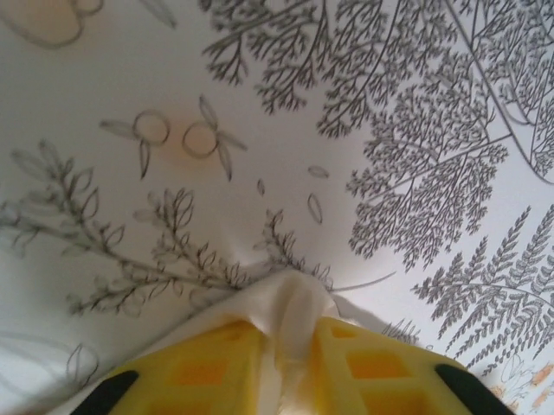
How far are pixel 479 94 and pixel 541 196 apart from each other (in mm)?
60

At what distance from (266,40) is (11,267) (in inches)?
2.51

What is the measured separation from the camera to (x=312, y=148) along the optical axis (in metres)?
0.08

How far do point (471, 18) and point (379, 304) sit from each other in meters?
0.08

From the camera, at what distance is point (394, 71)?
0.08 meters

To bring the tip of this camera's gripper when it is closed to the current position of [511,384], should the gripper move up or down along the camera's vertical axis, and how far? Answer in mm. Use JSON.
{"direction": "down", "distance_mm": 69}

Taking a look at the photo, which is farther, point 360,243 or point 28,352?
point 360,243

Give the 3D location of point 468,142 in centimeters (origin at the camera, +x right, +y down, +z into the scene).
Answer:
(5.4, -1.9, 9.5)

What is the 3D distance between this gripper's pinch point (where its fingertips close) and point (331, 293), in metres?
0.02

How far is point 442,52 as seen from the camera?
0.08 meters

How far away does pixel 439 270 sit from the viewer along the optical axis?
0.12 meters

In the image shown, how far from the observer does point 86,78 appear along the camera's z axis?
54 millimetres

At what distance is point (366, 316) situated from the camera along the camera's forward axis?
11.2 centimetres

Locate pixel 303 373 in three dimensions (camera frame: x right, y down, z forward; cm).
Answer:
(0.6, 4.3, 8.7)

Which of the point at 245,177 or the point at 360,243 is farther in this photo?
the point at 360,243

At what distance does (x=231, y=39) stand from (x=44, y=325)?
0.225 feet

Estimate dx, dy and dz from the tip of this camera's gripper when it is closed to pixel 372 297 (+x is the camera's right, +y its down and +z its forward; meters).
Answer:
(0.028, -0.005, 0.015)

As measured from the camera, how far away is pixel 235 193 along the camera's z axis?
74mm

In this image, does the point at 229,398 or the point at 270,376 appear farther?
the point at 270,376

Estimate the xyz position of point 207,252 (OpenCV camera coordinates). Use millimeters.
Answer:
(-17, 10, 77)

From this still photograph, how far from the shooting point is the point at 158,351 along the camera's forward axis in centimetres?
7.1

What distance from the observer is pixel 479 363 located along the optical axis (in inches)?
6.50

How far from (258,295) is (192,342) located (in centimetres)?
1.9

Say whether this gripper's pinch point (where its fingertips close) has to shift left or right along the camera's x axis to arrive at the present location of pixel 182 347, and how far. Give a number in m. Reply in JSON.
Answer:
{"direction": "left", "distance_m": 0.023}

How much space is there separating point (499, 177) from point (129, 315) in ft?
0.38
